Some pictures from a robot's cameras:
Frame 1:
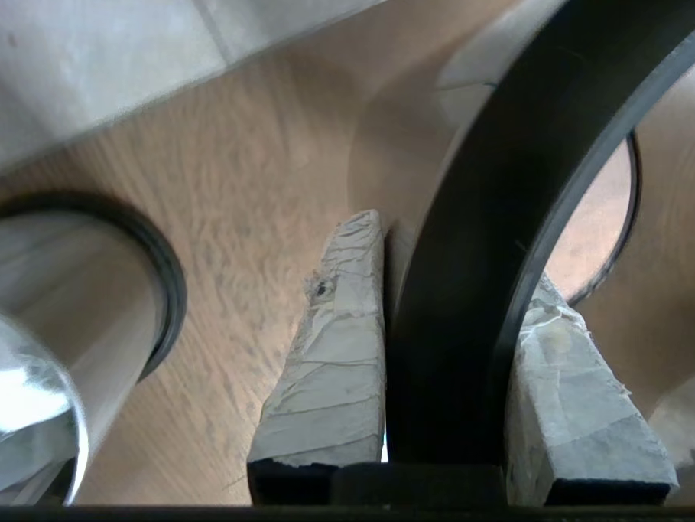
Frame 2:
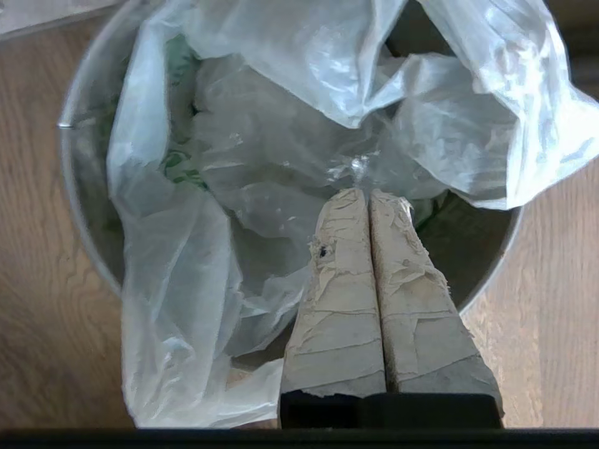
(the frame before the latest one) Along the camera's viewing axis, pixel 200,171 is 575 mm out.
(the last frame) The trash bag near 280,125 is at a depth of 238 mm.
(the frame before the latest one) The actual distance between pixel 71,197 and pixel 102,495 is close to 352 mm.
